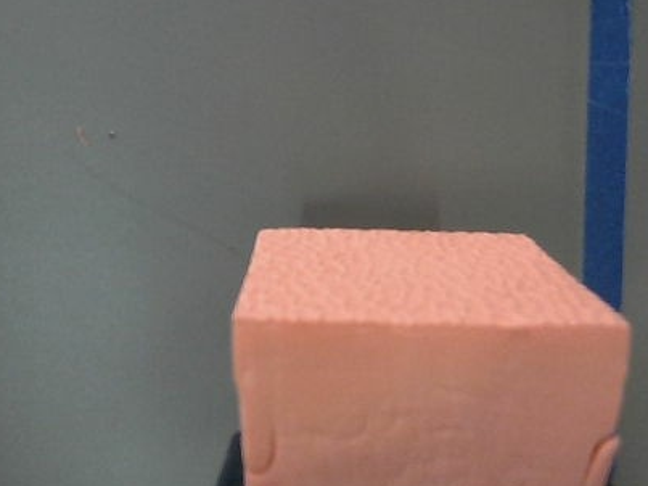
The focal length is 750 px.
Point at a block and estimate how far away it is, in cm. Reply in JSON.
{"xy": [430, 378], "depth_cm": 11.5}
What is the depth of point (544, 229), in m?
0.186
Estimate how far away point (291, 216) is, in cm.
18.8
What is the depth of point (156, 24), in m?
0.184
